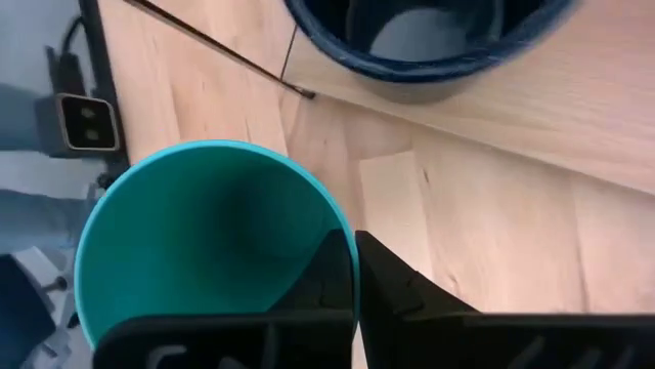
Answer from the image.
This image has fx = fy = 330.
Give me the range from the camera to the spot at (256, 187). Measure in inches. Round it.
Roughly 6 in
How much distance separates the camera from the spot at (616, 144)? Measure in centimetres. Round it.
Roughly 17 cm
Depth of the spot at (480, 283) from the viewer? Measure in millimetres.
Roughly 234 mm
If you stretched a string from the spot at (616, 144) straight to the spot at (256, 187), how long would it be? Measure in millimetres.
Roughly 191 mm
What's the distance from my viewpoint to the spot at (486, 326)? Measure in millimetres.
Roughly 35 mm
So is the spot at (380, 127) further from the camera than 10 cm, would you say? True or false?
True
